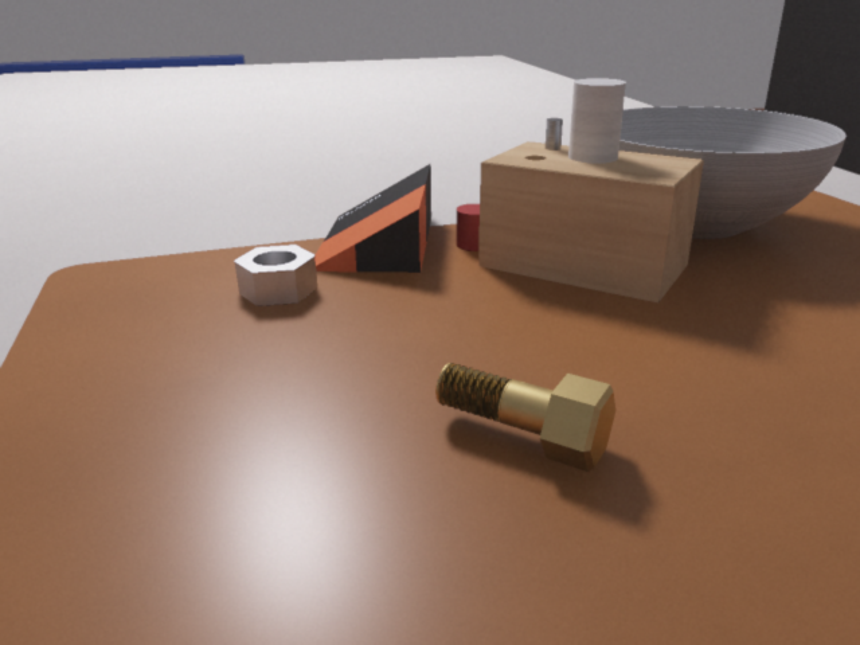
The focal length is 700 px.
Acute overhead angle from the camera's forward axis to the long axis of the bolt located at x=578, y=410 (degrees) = 59
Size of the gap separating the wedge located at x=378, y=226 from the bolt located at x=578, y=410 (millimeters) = 98
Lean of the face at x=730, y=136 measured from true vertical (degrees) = 20
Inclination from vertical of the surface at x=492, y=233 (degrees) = 0
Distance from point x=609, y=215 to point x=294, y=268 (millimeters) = 114
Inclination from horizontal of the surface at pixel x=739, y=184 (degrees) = 71
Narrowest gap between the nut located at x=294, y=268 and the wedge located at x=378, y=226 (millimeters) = 6
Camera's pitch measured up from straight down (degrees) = 64
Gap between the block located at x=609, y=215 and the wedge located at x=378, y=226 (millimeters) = 23
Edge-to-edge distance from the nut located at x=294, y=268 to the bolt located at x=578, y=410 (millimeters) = 88
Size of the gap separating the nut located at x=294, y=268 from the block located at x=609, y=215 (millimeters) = 67
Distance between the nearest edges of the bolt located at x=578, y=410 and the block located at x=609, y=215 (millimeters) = 89
